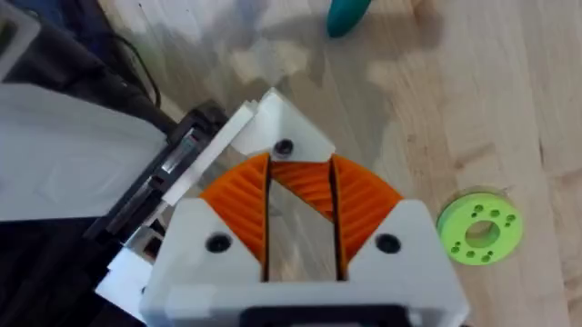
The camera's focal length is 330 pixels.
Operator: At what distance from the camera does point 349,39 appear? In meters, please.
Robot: About 0.333 meters
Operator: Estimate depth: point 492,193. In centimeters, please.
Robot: About 38.0 centimeters
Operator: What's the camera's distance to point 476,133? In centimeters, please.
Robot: About 35.8 centimeters
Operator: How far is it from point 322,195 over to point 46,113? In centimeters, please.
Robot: About 13.1 centimeters
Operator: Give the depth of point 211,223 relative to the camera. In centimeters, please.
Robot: About 13.2 centimeters
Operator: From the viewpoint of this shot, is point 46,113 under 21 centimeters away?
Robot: Yes
